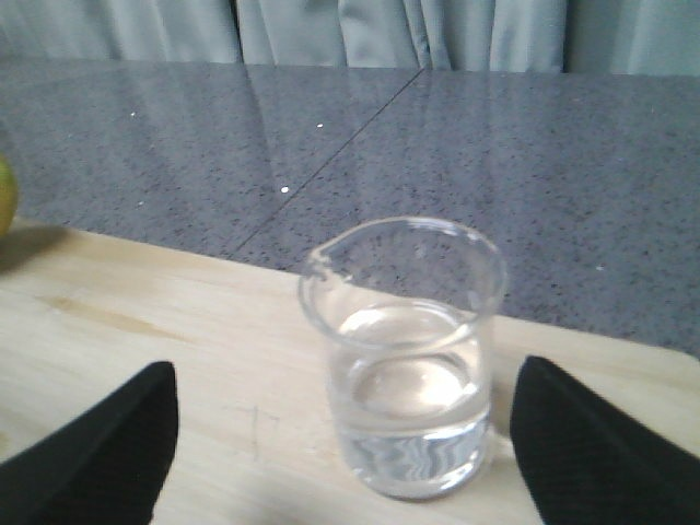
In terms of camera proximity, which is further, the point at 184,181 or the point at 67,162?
the point at 67,162

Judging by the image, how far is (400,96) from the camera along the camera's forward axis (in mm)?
444

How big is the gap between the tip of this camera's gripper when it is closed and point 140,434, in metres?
0.044

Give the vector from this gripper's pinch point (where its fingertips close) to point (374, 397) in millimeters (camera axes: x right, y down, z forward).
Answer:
(4, 4, 15)

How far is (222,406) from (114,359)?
0.176ft

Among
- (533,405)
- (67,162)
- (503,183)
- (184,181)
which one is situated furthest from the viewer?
(67,162)

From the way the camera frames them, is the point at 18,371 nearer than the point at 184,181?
Yes

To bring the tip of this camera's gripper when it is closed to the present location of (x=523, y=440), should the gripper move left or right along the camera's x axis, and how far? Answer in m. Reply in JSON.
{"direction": "right", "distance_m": 0.036}

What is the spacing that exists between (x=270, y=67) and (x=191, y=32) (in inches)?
4.19

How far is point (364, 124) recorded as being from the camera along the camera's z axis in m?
0.406

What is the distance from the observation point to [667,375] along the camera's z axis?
0.165 meters

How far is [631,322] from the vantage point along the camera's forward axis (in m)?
0.210

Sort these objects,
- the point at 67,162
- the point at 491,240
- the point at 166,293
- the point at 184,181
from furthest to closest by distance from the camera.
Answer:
1. the point at 67,162
2. the point at 184,181
3. the point at 491,240
4. the point at 166,293

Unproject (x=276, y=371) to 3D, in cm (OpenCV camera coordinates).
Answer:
(-2.7, 4.2, 18.6)

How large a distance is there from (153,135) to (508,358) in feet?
1.179

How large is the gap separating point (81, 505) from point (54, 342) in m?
0.157

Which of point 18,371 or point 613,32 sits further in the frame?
point 613,32

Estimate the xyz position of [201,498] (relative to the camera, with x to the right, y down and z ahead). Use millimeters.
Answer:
(-43, 69, 151)

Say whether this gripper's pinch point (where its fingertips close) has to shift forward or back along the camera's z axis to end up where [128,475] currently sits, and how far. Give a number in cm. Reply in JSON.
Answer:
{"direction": "back", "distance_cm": 2.4}

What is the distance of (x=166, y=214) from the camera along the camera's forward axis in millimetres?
326

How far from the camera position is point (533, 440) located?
0.364 ft

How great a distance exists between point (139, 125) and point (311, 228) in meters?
0.248

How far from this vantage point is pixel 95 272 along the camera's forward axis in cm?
24.9

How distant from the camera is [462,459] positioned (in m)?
0.139

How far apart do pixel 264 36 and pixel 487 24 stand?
8.84 inches

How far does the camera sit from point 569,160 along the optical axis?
32.3 cm

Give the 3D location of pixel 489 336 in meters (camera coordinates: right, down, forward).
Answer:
(0.046, 0.029, 0.185)
